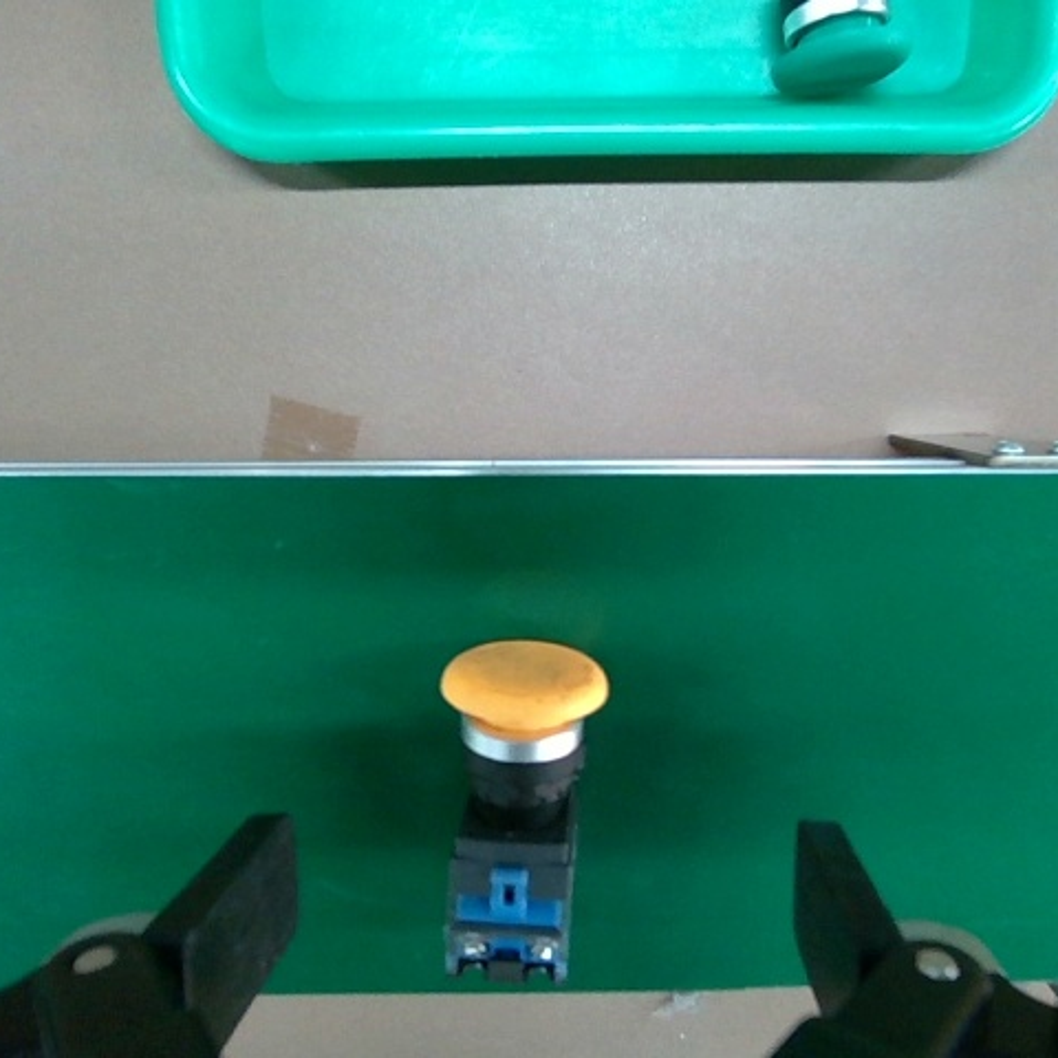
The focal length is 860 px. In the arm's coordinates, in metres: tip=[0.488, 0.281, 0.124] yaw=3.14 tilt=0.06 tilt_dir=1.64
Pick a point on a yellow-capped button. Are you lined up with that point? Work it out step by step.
Yellow-capped button: pixel (523, 688)
Spot straight below the gripper: (559, 780)
Gap right in the picture ≈ -0.008 m
Gap up in the picture ≈ 0.019 m
Picture right, in the arm's axes = (cos(yaw), sin(yaw)) = (cos(3.14), sin(3.14)) = (-1.000, 0.002)
Picture up, in the arm's axes = (-sin(yaw), cos(yaw)) = (-0.002, -1.000)
Move = gap right × picture right + gap up × picture up = -0.008 × (-1.000, 0.002) + 0.019 × (-0.002, -1.000) = (0.008, -0.019) m
Target = tip + move = (0.488, 0.281) + (0.008, -0.019) = (0.496, 0.262) m
Length of the move = √(0.008² + (-0.019)²) = 0.021 m
Lined up (within 0.02 m)? 0.021 ≥ 0.02, so no
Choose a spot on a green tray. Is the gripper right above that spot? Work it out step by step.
Green tray: pixel (283, 78)
Spot straight below the gripper: (559, 780)
Gap right in the picture ≈ -0.082 m
Gap up in the picture ≈ 0.178 m
Picture right, in the arm's axes = (cos(yaw), sin(yaw)) = (cos(3.14), sin(3.14)) = (-1.000, 0.002)
Picture up, in the arm's axes = (-sin(yaw), cos(yaw)) = (-0.002, -1.000)
Move = gap right × picture right + gap up × picture up = -0.082 × (-1.000, 0.002) + 0.178 × (-0.002, -1.000) = (0.082, -0.178) m
Target = tip + move = (0.488, 0.281) + (0.082, -0.178) = (0.570, 0.103) m
Length of the move = √(0.082² + (-0.178)²) = 0.196 m
Lined up (within 0.02 m)? 0.196 ≥ 0.02, so no
